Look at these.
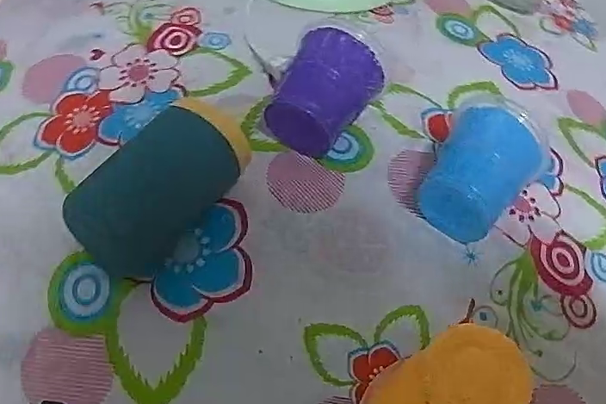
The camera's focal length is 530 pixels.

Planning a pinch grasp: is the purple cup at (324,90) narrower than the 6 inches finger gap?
yes
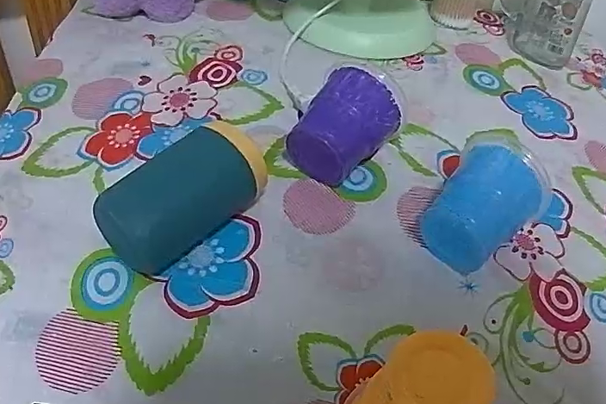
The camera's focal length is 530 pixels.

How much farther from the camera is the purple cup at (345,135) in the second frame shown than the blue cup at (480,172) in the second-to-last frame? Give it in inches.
2.4
